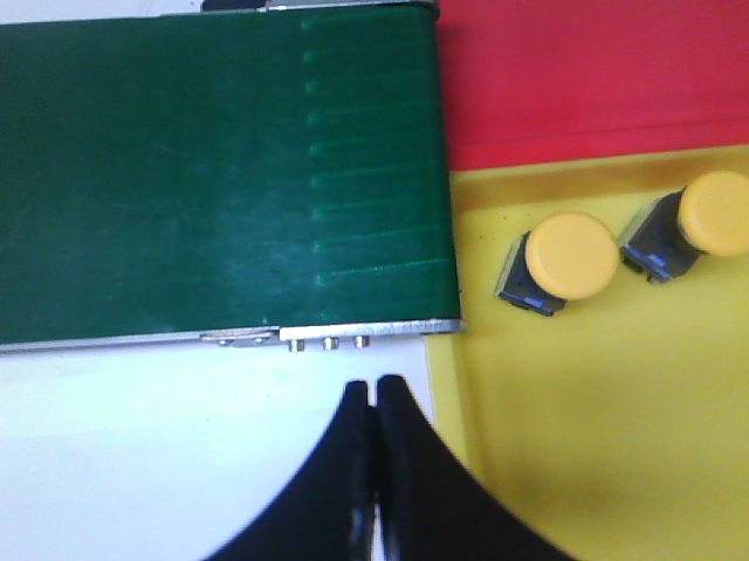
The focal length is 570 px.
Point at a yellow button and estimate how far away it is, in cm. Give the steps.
Pixel: (570, 248)
Edges: (551, 216), (591, 295)
Size in pixels = √((591 - 551)² + (295 - 216)²) = 89 px
True size ≈ 3.7 cm
Distance from the camera = focal length · true size / size in pixels = 570 · 3.7 / 89 = 23.7 cm
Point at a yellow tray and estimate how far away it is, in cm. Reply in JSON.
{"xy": [599, 415], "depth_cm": 30.4}
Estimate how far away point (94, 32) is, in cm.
26.2
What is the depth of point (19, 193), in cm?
25.1
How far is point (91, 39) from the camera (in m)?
0.261
